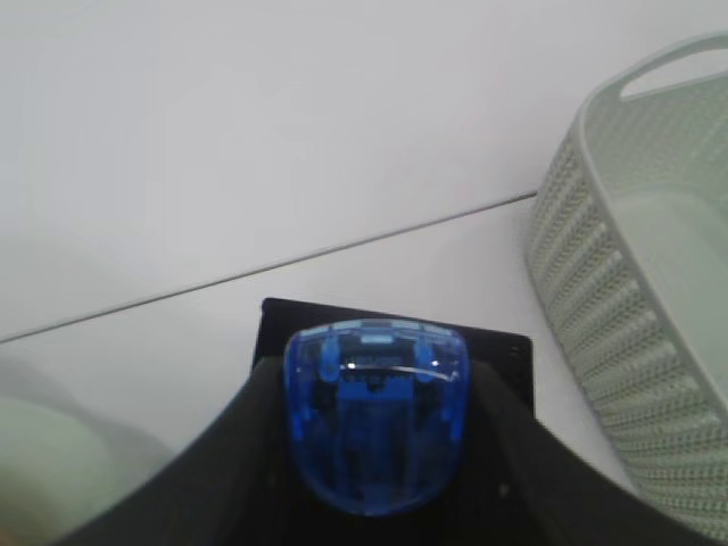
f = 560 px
lens-to-blue pencil sharpener distance (m) = 0.100
estimated width of the blue pencil sharpener (m) = 0.033
